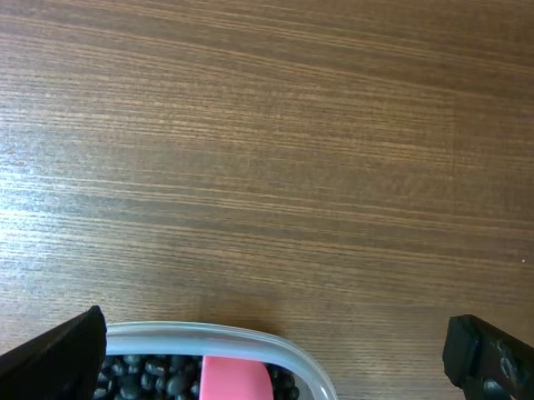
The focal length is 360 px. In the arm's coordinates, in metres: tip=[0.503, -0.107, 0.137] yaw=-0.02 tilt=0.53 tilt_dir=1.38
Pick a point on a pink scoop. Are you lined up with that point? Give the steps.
Pink scoop: at (234, 378)
Where the gripper would land: (260, 271)
Offset right in the image ≈ -0.014 m
Offset up in the image ≈ -0.044 m
Image right, in the arm's axes = (cos(yaw), sin(yaw)) = (cos(-0.02), sin(-0.02)) = (1.000, -0.020)
Image up, in the arm's axes = (-sin(yaw), cos(yaw)) = (0.020, 1.000)
Move = offset right × image right + offset up × image up = -0.014 × (1.000, -0.020) + (-0.044) × (0.020, 1.000) = (-0.015, -0.044) m
New position = tip + move = (0.503, -0.107) + (-0.015, -0.044) = (0.488, -0.151) m
Length of the move = √((-0.015)² + (-0.044)²) = 0.046 m
Lined up (within 0.02 m)? 0.046 ≥ 0.02, so no
